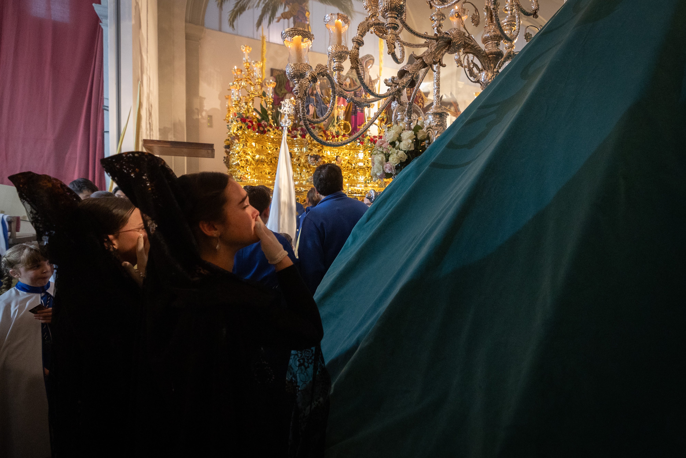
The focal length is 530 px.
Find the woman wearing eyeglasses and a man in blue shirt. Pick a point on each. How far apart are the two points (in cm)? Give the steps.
Woman wearing eyeglasses: at (121, 231), depth ≈ 178.8 cm
Man in blue shirt: at (326, 225), depth ≈ 317.6 cm
Difference across the image ≈ 65.6 cm
Depth difference = 317.6 - 178.8 = 138.8 cm
Straight-line distance = sqrt(difference across the image^2 + depth difference^2) = sqrt(65.6^2 + 138.8^2) = 153.5 cm
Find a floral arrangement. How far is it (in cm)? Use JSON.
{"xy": [396, 149], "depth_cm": 369.3}
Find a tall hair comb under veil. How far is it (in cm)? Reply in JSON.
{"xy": [159, 210], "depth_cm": 141.5}
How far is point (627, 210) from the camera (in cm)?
149.5
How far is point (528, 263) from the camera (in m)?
1.59
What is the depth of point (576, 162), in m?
1.60
